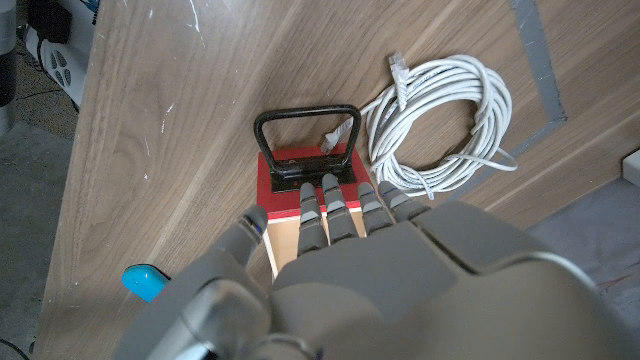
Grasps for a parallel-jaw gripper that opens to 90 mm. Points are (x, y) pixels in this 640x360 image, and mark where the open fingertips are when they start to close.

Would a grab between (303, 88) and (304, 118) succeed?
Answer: Yes

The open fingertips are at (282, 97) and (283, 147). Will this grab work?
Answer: No

